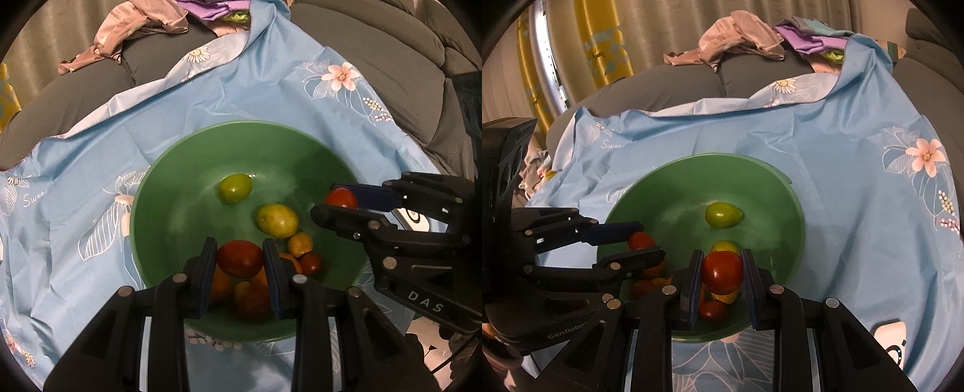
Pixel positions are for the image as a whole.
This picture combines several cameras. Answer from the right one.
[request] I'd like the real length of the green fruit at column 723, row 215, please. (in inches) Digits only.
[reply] 2.0
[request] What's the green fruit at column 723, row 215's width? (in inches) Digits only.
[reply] 1.3
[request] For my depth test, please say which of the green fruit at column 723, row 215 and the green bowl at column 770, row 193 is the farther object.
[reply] green fruit
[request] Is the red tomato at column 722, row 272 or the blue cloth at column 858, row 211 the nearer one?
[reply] red tomato
